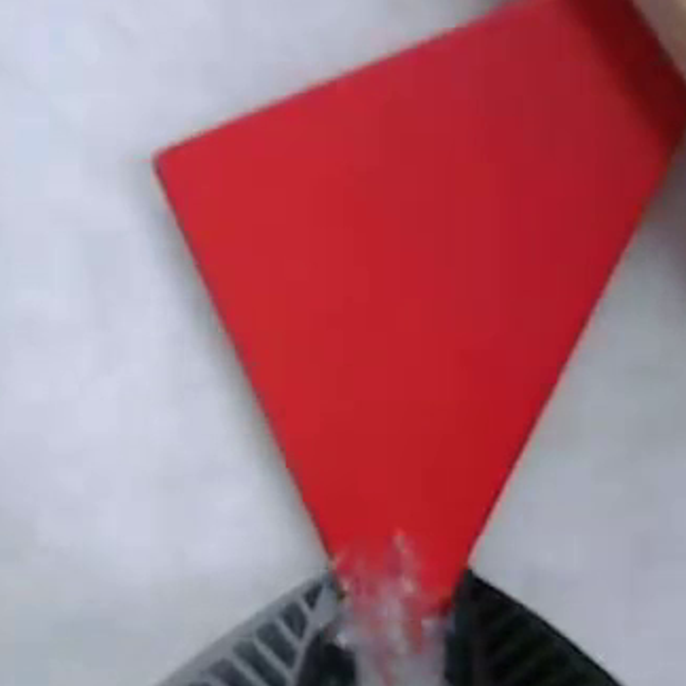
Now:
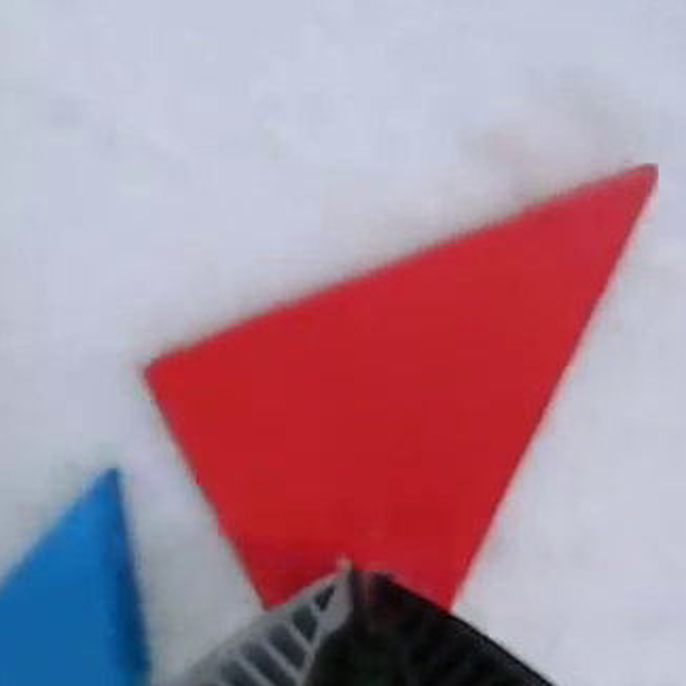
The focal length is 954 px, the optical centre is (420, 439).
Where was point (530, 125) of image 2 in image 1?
out of view
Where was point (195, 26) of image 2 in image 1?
out of view
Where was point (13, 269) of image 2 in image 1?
out of view
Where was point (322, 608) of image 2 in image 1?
on the gripper
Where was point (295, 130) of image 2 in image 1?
out of view
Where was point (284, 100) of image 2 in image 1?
out of view
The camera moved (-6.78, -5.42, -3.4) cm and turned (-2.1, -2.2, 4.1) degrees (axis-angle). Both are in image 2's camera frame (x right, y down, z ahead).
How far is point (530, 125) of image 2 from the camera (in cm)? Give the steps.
Same point in image 1: out of view, so can't triangulate
Depth ≈ 11.8 cm
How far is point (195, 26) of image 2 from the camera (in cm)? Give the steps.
Same point in image 1: out of view, so can't triangulate
Depth ≈ 11.5 cm
